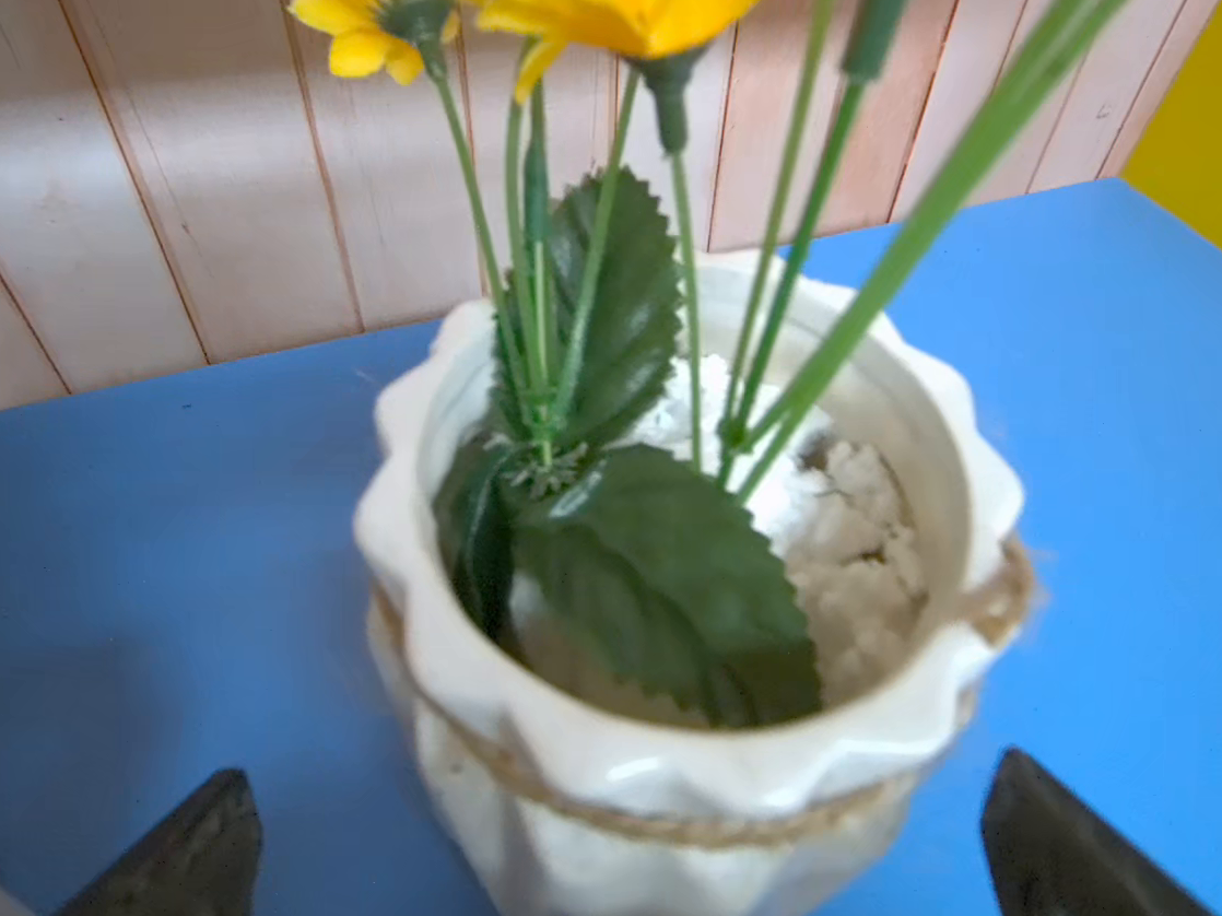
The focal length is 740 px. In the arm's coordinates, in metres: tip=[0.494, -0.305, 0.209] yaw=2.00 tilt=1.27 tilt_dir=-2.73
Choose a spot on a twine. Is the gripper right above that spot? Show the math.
Twine: at (1007, 600)
Where the gripper would land: (622, 789)
Error right in the image ~ 0.047 m
Error up in the image ~ 0.015 m
Image right, in the arm's axes = (cos(yaw), sin(yaw)) = (cos(2.00), sin(2.00)) = (-0.416, 0.909)
Image up, in the arm's axes = (-sin(yaw), cos(yaw)) = (-0.909, -0.416)
Move = error right * image right + error up * image up = 0.047 * (-0.416, 0.909) + 0.015 * (-0.909, -0.416) = (-0.033, 0.036) m
Target = tip + move = (0.494, -0.305) + (-0.033, 0.036) = (0.461, -0.269) m
Length of the move = sqrt((-0.033)**2 + 0.036**2) = 0.049 m
Lined up (within 0.02 m)? 0.049 >= 0.02, so no
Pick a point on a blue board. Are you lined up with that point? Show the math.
Blue board: at (38, 610)
Where the gripper would land: (622, 789)
Error right in the image ~ -0.118 m
Error up in the image ~ 0.044 m
Image right, in the arm's axes = (cos(yaw), sin(yaw)) = (cos(2.00), sin(2.00)) = (-0.416, 0.909)
Image up, in the arm's axes = (-sin(yaw), cos(yaw)) = (-0.909, -0.416)
Move = error right * image right + error up * image up = -0.118 * (-0.416, 0.909) + 0.044 * (-0.909, -0.416) = (0.009, -0.126) m
Target = tip + move = (0.494, -0.305) + (0.009, -0.126) = (0.503, -0.431) m
Length of the move = sqrt(0.009**2 + (-0.126)**2) = 0.126 m
Lined up (within 0.02 m)? 0.126 >= 0.02, so no
